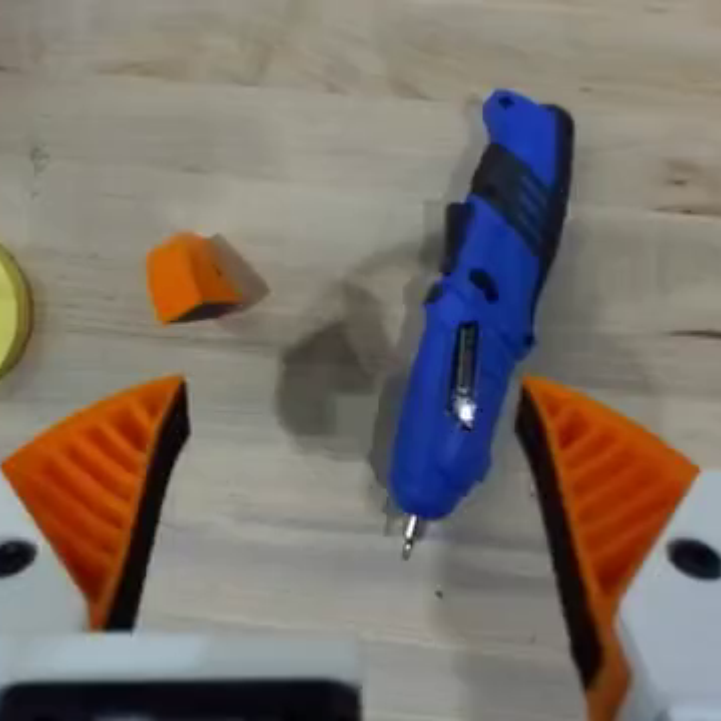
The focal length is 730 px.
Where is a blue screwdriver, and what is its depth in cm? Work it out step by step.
Position in the image: (507, 221)
Edge pixels: (431, 519), (533, 102)
Span in pixels = sqrt((533 - 431)**2 + (519 - 102)**2) = 429 px
Actual span ~ 20.1 cm
Depth = focal length * actual span / span in pixels = 730 * 20.1 / 429 = 34.2 cm
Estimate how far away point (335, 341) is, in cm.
38.8
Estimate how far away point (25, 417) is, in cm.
40.2
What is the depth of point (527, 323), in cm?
35.0
